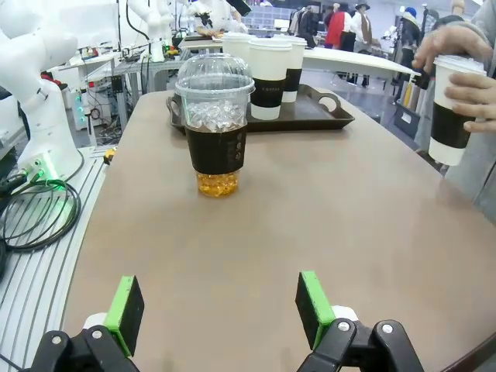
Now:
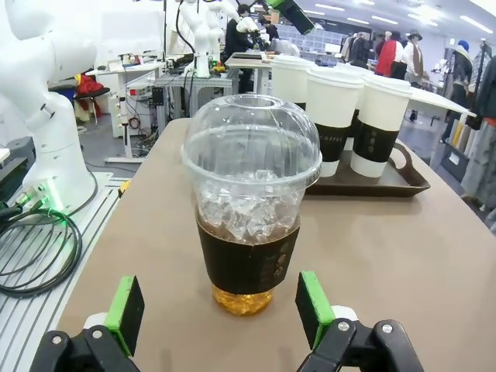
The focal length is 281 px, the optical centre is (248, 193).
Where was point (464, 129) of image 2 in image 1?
[414, 90]
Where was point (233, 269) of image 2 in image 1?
[210, 153]
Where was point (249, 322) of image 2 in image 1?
[224, 201]
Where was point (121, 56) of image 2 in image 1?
[80, 50]
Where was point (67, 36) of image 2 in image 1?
[54, 32]
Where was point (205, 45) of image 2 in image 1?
[158, 31]
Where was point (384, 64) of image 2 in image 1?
[334, 35]
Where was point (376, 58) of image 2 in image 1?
[326, 30]
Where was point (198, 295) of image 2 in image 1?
[187, 192]
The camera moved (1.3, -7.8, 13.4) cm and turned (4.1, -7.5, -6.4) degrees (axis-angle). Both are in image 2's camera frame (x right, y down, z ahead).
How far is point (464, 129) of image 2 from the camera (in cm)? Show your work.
In image 1: (414, 90)
Lens distortion: too large to triangulate
Depth by eye ≈ 241.8 cm
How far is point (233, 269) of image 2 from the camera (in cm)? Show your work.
In image 1: (210, 153)
Lens distortion: small
Corrected for the turn = (210, 153) rotated by (-4.1, 7.5, 6.4) degrees = (251, 172)
Disparity in y = 172 − 269 = -97 px
Pixels from centre = 172 − 193 = -21 px
Depth = (focal length × move down − pixels from centre × move ahead) / disparity = (281 × (-7.8) − (-21) × 13.4) / (-97) = (-2191.8 − (-281.4)) / (-97) = -1910.4 / (-97) = 19.7 cm
